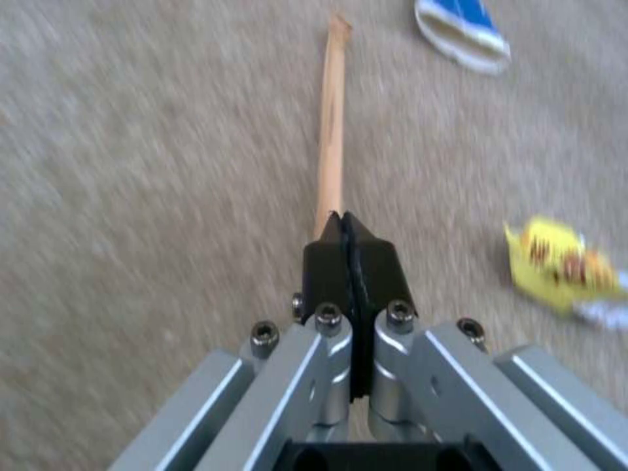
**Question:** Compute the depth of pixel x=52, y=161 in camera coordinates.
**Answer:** About 0.175 metres.

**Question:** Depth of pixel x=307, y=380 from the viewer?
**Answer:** About 0.077 metres.

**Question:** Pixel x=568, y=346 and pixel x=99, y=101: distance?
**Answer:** About 0.338 metres.

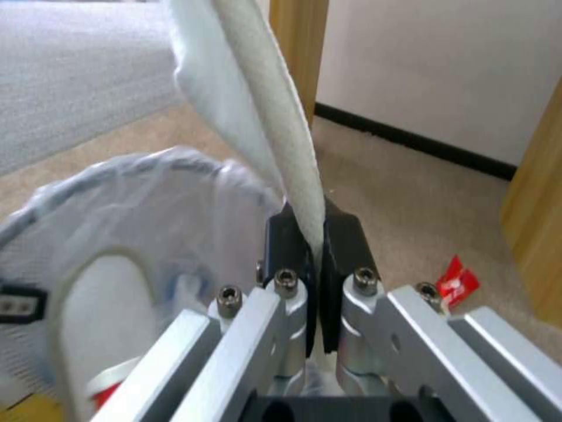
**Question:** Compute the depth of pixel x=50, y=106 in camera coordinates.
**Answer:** About 1.045 metres.

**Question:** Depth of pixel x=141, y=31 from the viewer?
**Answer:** About 2.158 metres.

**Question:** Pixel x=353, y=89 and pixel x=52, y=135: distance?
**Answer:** About 1.119 metres.

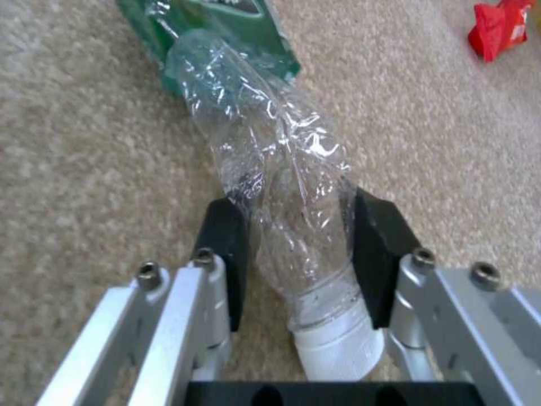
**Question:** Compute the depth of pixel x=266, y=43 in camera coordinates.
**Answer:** About 0.138 metres.

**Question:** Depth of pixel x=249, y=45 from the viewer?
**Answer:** About 0.136 metres.

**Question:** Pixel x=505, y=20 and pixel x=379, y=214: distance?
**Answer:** About 0.338 metres.

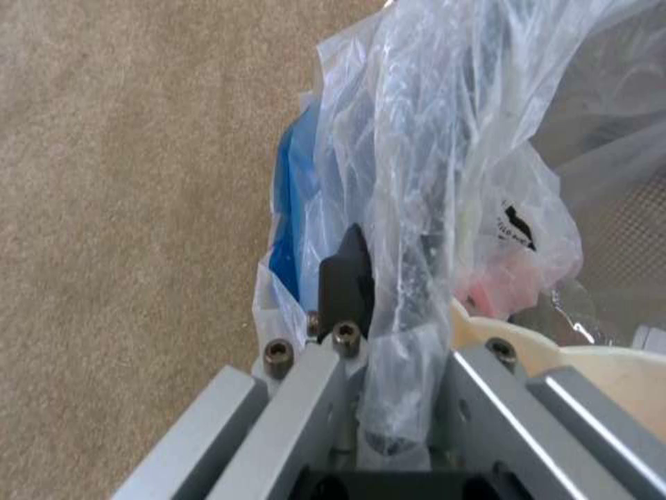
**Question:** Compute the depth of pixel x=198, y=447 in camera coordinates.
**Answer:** About 0.065 metres.

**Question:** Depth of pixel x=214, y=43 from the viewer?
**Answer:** About 0.443 metres.

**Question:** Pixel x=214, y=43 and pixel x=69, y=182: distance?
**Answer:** About 0.213 metres.

